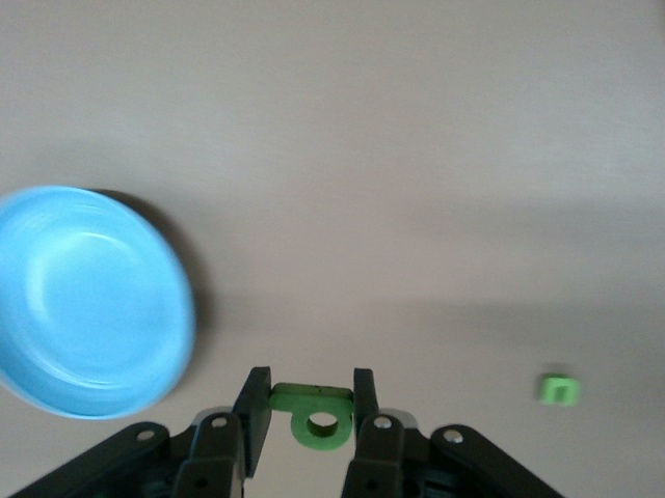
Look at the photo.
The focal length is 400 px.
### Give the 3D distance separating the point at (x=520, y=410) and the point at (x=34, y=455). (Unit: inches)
18

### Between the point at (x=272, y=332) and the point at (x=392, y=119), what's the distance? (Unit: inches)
8

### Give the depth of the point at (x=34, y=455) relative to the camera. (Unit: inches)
15

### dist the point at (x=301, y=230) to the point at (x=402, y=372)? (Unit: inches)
6

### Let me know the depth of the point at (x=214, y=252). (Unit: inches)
13

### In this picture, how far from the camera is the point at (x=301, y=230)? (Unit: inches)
13

